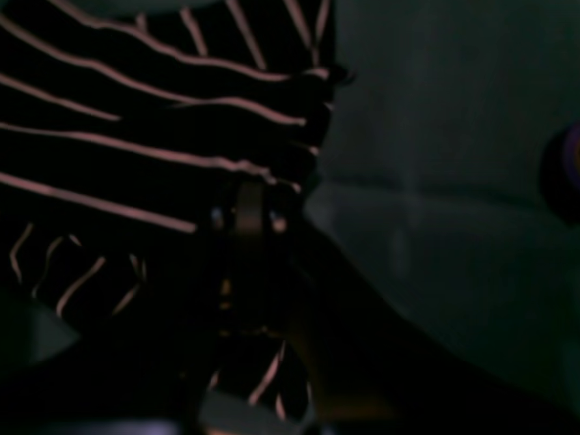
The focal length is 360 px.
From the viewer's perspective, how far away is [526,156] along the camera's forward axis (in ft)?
0.71

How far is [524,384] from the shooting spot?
213 mm

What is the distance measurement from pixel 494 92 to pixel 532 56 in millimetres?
31

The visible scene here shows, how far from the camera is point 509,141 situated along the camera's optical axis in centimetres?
21.8

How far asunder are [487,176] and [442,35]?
8.7 centimetres

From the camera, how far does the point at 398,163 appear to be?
0.21 m

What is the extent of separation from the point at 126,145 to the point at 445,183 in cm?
18.4

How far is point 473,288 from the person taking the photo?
0.704 feet

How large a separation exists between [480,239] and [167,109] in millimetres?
195

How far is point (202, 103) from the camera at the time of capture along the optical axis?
19.9 centimetres

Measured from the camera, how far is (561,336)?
21.5cm

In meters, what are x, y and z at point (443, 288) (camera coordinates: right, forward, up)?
(0.088, 0.214, -0.041)

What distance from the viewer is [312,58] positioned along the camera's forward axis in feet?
0.70

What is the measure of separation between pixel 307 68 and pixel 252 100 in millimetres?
40

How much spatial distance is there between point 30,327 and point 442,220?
25.7 cm

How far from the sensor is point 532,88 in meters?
0.22

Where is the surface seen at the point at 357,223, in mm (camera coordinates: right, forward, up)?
(39, 214, -3)

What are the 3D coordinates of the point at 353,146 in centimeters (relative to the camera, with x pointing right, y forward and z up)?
(3.6, 21.5, 4.2)
